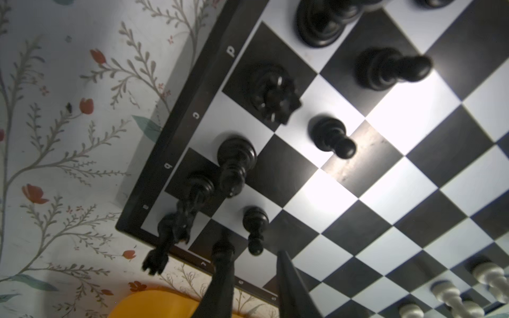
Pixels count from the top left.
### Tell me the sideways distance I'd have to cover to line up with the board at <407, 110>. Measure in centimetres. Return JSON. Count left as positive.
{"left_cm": -7.6}

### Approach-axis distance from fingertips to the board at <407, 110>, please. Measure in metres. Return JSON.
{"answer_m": 0.025}

